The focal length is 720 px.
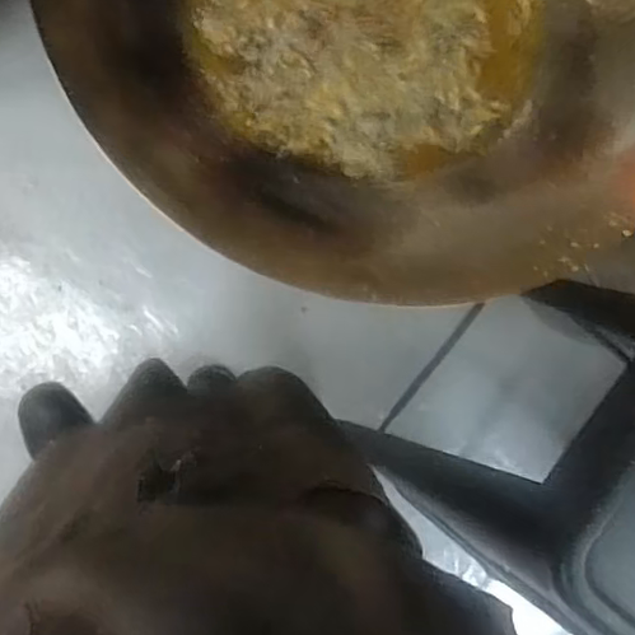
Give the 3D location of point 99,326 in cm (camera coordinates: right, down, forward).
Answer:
(-40.4, 1.0, 134.9)

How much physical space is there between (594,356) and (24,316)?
102.4 centimetres

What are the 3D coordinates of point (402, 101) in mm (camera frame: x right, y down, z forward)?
(99, -253, 816)

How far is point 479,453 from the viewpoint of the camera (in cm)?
146.6

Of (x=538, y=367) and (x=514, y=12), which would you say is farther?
(x=538, y=367)

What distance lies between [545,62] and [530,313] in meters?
0.61

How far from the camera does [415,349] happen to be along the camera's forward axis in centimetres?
120.3

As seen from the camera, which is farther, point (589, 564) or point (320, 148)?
point (320, 148)

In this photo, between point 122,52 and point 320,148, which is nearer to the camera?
point 122,52

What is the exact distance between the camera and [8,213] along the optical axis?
1312mm

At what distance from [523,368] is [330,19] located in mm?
829

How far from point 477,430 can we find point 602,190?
2.546ft

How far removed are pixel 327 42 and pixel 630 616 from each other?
0.62 meters

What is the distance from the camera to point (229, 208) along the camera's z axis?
714mm

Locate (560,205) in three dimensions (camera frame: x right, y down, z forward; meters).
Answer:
(0.256, -0.122, 0.767)

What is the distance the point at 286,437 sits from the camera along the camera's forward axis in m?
0.62

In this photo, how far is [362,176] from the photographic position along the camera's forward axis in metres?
0.80

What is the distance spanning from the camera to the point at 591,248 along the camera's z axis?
2.327ft

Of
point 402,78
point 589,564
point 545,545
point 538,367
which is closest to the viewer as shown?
point 589,564

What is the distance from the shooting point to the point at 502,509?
2.667 feet

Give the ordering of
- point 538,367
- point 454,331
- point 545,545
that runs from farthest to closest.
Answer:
1. point 538,367
2. point 454,331
3. point 545,545

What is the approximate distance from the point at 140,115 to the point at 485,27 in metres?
0.43

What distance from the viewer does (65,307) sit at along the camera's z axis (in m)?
1.34
